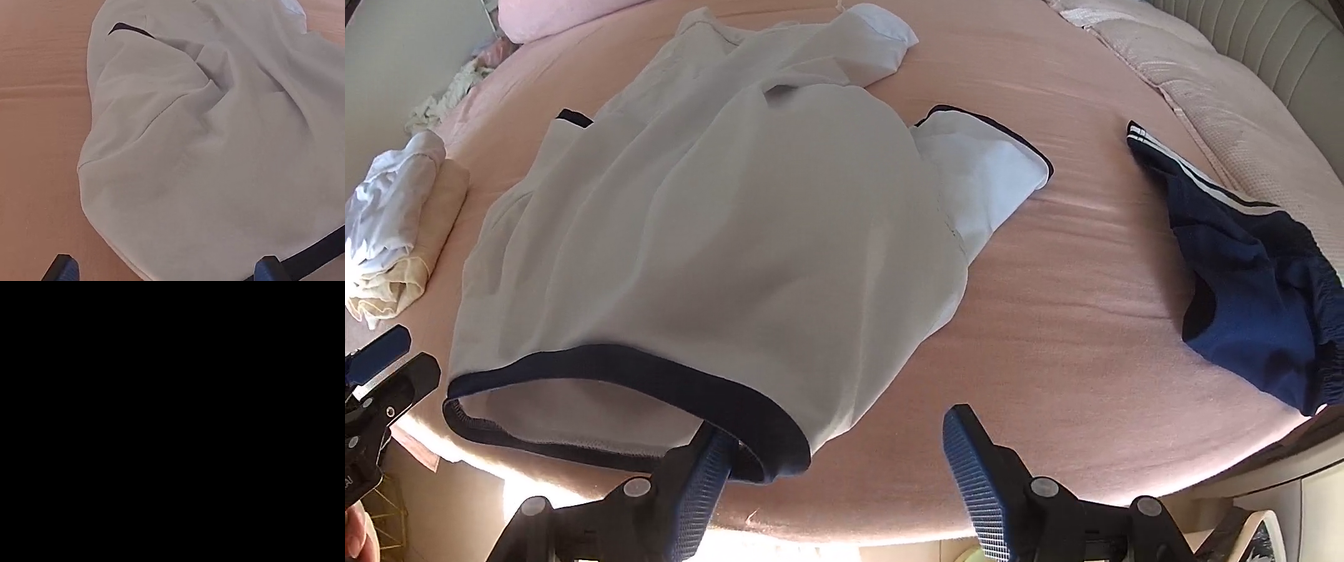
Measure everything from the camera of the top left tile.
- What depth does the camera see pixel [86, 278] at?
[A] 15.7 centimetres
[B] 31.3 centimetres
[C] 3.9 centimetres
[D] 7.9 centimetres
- A
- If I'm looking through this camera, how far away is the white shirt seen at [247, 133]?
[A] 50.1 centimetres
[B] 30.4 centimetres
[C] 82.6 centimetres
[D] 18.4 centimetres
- D
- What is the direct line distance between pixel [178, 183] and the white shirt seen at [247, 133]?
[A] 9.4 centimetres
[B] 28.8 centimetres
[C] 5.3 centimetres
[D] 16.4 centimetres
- C
